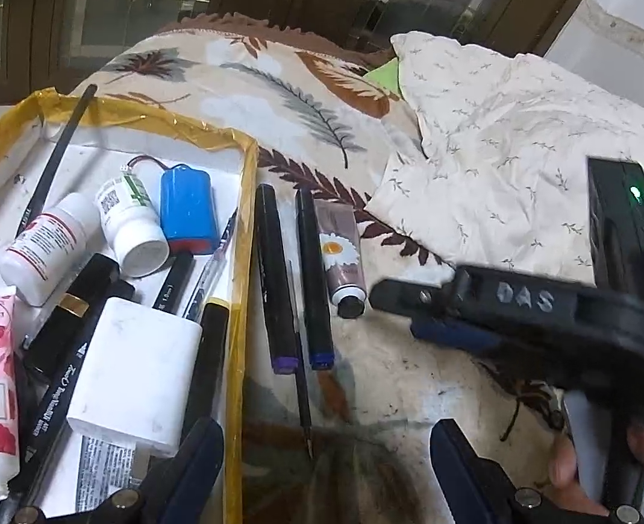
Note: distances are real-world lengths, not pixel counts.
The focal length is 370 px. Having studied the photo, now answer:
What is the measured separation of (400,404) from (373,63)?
0.629 metres

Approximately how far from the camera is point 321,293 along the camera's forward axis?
227 mm

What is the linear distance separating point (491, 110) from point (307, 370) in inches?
17.32

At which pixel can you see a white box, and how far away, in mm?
(132, 375), 123 mm

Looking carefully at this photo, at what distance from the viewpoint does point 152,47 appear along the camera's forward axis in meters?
0.436

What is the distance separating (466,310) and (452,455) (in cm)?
5.5

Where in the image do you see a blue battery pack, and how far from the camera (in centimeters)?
(188, 210), 21.9 centimeters

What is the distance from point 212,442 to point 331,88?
0.470 meters

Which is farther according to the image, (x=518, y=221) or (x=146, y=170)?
(x=518, y=221)

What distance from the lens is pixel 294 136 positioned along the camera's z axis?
1.161 feet

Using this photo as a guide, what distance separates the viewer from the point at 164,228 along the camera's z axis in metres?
0.205

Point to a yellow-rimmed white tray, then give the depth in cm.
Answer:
(244, 255), 19.5 cm

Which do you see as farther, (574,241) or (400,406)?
(574,241)

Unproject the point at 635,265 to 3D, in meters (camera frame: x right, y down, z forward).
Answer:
(0.119, -0.005, 0.105)

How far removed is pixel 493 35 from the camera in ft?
3.045

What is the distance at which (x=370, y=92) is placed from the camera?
47.3 cm

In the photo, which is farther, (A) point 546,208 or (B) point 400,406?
(A) point 546,208

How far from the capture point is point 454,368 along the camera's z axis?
0.786 feet

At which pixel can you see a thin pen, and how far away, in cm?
(302, 394), 19.0 cm

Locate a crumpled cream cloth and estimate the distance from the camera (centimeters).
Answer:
[512, 158], 34.0 centimeters

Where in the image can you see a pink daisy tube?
(341, 255)

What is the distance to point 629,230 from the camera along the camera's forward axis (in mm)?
112

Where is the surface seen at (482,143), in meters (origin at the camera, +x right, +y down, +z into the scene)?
(0.179, -0.141, 0.383)
